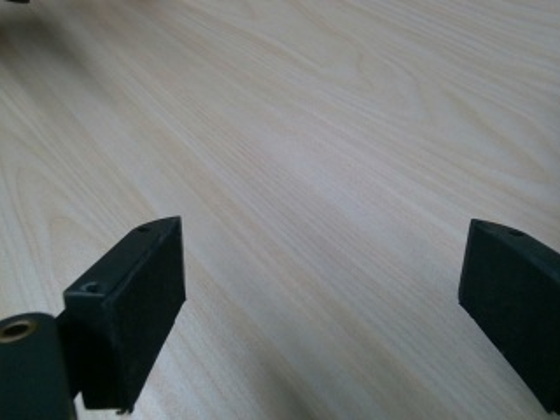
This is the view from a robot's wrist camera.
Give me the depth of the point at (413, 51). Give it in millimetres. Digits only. 217
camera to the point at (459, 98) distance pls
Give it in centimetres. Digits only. 19.2
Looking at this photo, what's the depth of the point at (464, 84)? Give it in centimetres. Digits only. 19.8
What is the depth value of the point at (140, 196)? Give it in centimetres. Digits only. 17.7
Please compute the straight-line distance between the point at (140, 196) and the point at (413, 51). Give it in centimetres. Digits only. 17.0
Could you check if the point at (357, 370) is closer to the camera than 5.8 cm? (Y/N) N.
